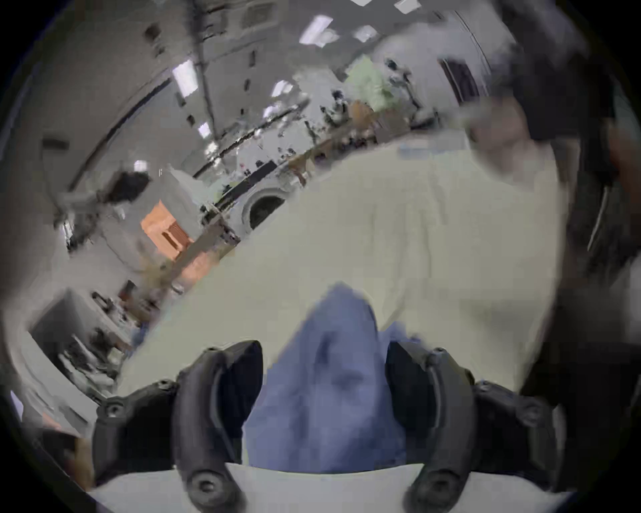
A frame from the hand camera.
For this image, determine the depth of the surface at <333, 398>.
Around 6.5 inches.
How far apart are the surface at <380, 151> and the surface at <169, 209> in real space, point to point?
Around 249.0 inches.
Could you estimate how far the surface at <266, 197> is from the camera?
Around 55.6 inches.
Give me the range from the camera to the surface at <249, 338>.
Around 12.4 inches.
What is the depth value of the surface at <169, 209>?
Around 180.0 inches.
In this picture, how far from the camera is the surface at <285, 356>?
Around 9.4 inches.
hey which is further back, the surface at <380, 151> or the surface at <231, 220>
The surface at <231, 220>.
